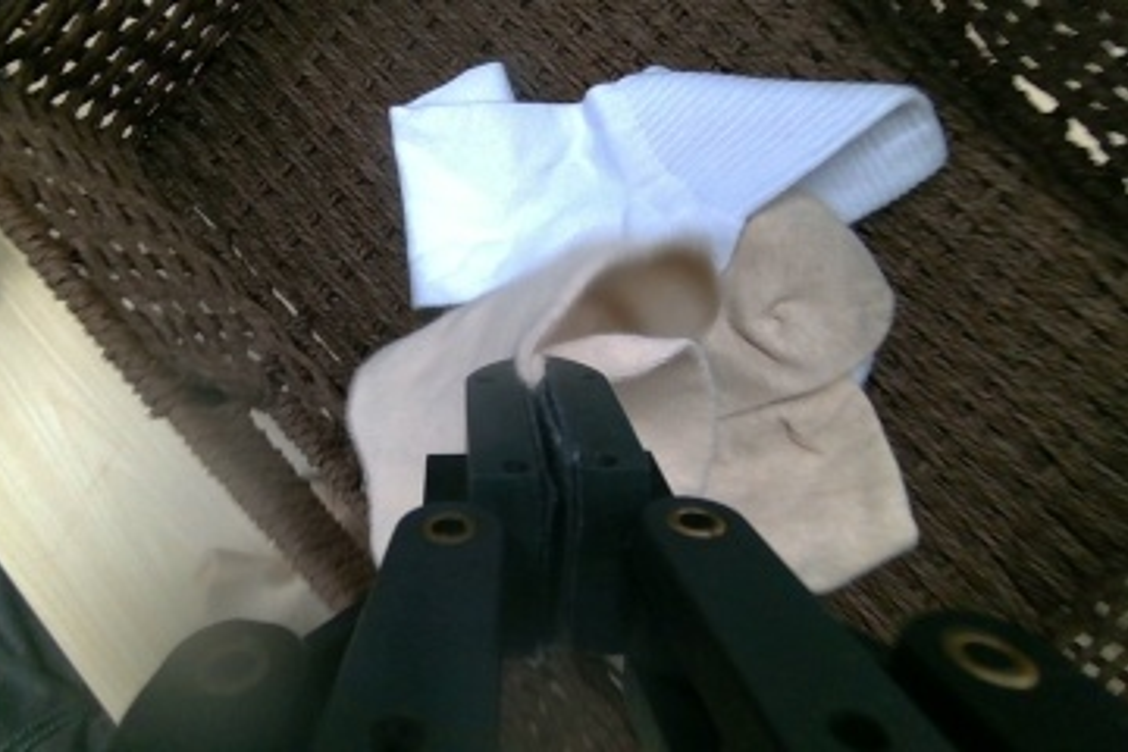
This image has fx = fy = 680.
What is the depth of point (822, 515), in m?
0.21
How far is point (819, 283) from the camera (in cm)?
21.3
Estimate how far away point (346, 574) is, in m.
0.17
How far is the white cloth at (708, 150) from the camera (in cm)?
23.1
